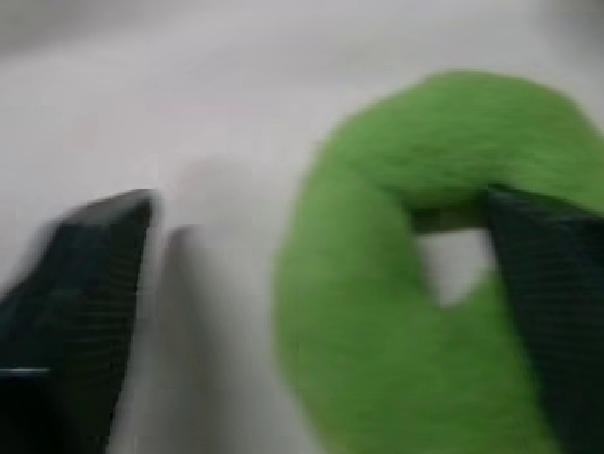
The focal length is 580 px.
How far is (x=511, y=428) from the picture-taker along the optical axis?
0.279 ft

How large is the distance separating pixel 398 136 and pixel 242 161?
32 millimetres

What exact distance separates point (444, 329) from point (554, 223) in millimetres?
23

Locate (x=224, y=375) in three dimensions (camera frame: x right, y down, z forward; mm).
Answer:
(-13, 24, 97)

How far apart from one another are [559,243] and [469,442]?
0.030 metres

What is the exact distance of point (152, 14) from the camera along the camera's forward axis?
0.453 feet

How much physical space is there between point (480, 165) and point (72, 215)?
0.067 metres

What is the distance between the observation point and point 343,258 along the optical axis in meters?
0.094

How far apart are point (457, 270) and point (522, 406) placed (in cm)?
2.6

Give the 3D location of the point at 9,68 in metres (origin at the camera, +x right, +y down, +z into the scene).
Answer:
(-0.072, -0.039, 0.134)

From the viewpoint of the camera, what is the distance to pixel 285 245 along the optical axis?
101mm

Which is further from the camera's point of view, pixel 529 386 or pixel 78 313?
pixel 529 386

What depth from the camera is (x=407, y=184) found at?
101 mm

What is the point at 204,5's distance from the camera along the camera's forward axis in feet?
0.449

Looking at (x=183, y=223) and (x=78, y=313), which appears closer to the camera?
(x=78, y=313)

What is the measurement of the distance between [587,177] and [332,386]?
55 mm

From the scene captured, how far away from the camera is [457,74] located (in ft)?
0.355

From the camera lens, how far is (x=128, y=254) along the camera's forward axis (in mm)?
84

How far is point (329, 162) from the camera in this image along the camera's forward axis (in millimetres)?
103

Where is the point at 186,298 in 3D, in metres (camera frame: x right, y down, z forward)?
(-0.021, 0.013, 0.103)
